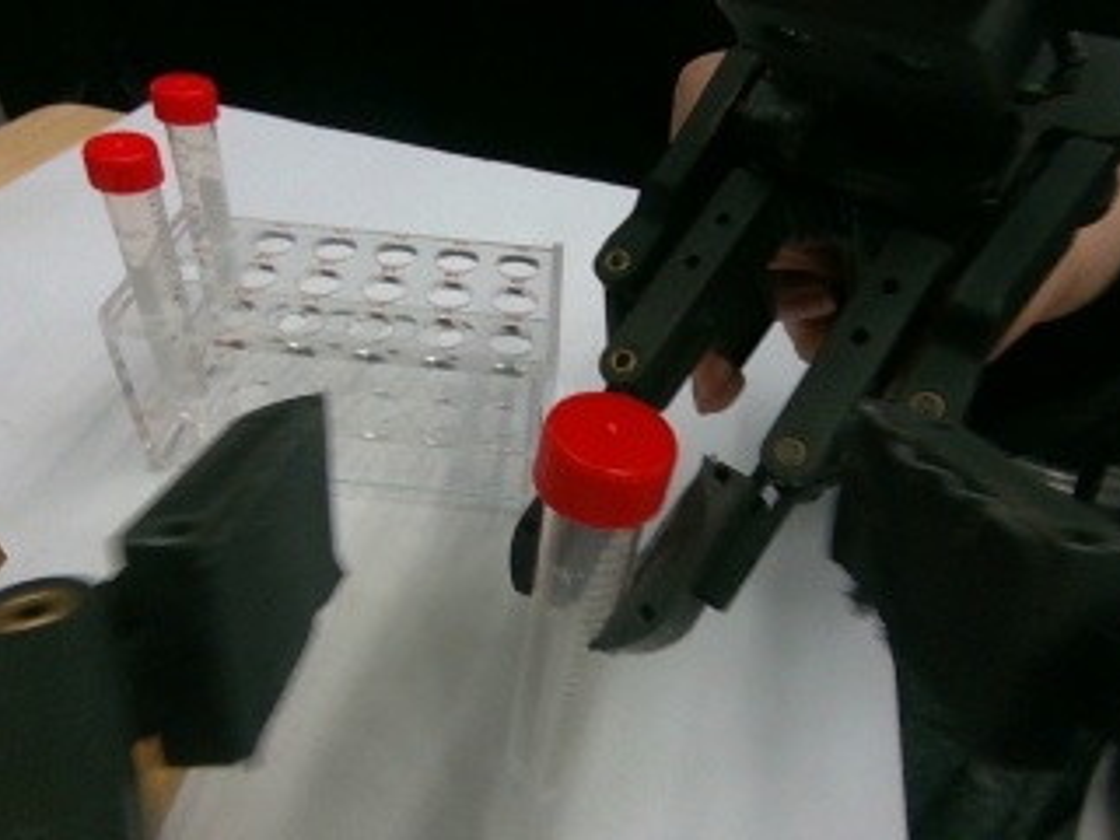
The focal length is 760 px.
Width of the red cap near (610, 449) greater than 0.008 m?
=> yes
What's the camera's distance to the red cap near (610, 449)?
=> 11.1 cm
